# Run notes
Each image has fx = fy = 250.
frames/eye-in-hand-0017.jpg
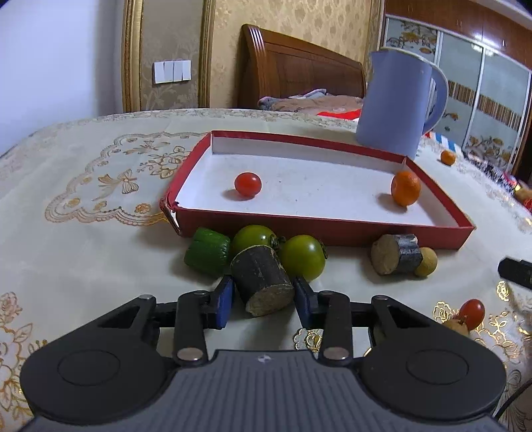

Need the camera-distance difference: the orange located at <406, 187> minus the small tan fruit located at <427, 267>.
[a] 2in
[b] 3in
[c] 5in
b
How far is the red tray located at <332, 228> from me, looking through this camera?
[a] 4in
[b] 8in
b
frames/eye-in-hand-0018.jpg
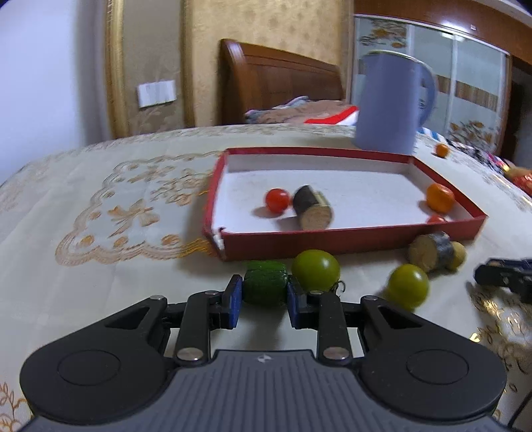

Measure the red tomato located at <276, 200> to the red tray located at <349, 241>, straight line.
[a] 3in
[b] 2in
a
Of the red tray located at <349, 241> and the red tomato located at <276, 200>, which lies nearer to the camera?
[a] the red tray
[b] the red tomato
a
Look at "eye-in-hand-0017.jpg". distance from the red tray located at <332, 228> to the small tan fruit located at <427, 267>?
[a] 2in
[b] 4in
b
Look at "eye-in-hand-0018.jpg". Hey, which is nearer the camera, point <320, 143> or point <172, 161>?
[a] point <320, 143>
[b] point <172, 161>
b
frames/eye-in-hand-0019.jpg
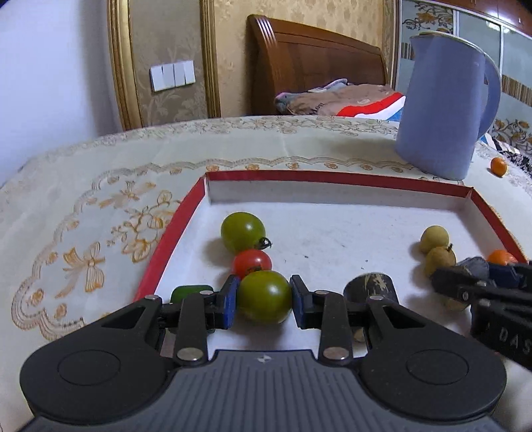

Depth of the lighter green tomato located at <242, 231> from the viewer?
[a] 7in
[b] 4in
a
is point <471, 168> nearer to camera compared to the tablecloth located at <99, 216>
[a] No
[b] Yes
a
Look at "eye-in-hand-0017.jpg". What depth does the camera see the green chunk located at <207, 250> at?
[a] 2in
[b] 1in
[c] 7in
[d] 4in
c
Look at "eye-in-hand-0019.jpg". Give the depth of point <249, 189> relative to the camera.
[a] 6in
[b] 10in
b
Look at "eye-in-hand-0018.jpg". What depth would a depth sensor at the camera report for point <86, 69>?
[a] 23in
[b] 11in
a
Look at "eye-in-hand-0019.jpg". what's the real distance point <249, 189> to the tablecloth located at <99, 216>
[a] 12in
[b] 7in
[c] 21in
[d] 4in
b
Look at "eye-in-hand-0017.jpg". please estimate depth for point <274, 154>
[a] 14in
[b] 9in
a
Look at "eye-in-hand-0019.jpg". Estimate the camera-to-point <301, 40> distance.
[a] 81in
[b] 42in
b
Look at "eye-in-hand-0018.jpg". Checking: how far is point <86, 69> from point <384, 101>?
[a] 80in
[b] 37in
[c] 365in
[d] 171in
b
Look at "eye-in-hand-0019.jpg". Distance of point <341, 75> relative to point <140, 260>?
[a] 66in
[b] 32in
a
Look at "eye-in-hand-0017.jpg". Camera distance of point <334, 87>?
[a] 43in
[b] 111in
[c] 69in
c
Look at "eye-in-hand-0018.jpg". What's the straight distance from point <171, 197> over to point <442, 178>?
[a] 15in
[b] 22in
a
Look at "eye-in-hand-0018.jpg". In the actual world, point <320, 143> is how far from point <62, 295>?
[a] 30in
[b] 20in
b
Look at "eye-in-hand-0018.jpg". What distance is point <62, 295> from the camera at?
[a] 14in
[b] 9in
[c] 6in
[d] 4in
c
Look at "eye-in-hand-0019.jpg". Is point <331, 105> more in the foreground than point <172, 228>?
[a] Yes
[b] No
b
